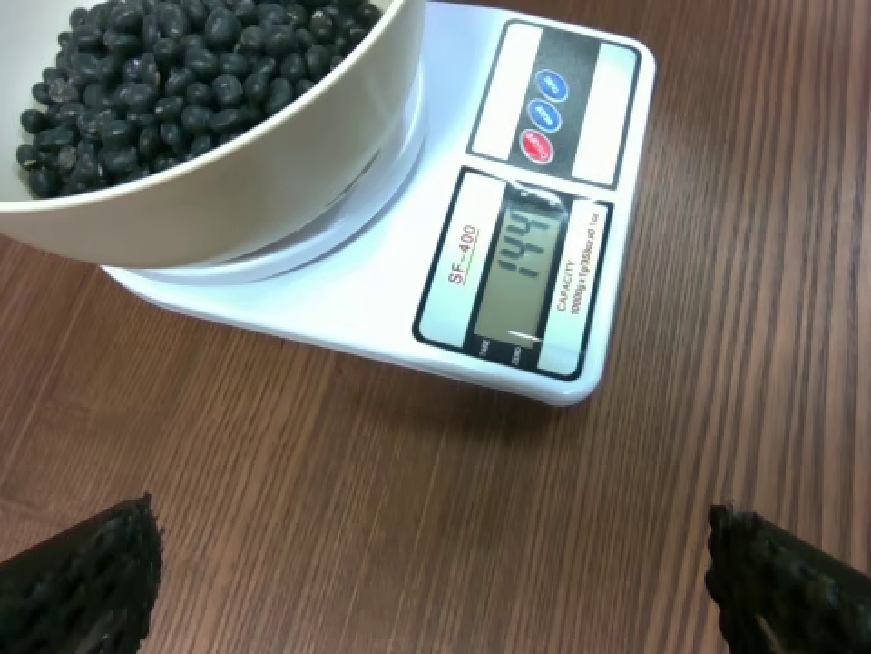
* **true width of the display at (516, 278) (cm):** 1.9
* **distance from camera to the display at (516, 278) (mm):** 198
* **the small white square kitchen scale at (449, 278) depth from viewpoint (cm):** 19.8
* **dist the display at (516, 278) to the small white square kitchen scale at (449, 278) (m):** 0.023
